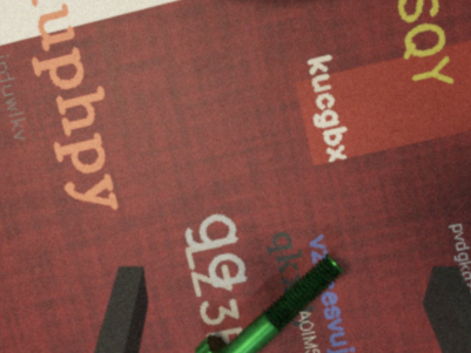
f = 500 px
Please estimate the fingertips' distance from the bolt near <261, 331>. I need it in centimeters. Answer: 7.6 centimeters
